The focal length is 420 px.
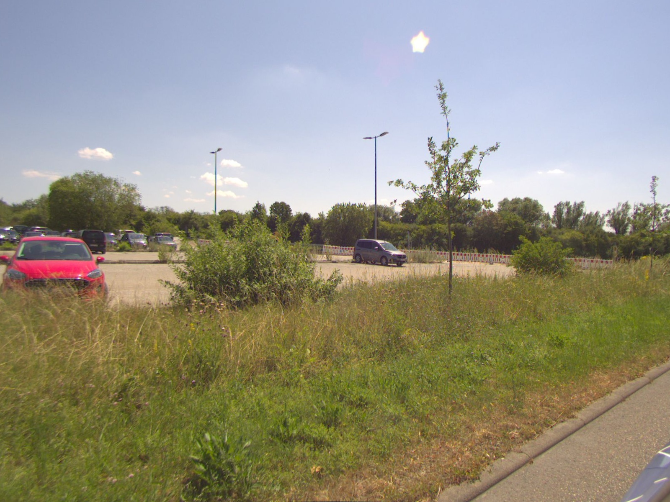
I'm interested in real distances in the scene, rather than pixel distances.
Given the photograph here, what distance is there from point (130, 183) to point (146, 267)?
4005cm

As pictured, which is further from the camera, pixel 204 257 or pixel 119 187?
pixel 119 187

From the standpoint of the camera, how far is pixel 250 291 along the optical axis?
326 inches

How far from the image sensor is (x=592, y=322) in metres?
7.28

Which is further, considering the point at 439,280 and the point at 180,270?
the point at 439,280

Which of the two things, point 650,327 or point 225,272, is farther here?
point 225,272

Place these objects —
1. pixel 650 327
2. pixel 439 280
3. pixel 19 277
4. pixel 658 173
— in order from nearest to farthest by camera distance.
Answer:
1. pixel 650 327
2. pixel 19 277
3. pixel 439 280
4. pixel 658 173

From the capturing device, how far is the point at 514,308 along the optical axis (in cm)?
838

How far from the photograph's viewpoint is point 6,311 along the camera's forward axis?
5840mm

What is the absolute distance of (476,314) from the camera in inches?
298

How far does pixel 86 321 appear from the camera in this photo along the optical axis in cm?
549

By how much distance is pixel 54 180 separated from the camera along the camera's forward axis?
47.2m

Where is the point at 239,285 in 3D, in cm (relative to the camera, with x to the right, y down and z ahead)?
(-191, 66, 833)

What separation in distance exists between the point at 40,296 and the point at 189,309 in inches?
92.4

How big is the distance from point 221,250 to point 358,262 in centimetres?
2029

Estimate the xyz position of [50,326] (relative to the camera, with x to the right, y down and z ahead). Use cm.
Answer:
(-372, 94, 547)

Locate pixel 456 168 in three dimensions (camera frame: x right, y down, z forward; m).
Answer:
(2.66, -1.75, 9.10)

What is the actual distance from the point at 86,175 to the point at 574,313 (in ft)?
184

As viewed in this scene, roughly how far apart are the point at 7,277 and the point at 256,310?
15.5 feet

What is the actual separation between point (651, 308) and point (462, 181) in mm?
5259

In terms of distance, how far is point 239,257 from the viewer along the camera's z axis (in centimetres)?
831

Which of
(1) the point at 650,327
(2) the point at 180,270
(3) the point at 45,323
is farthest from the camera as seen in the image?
(2) the point at 180,270

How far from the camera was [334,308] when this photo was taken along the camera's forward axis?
685 cm
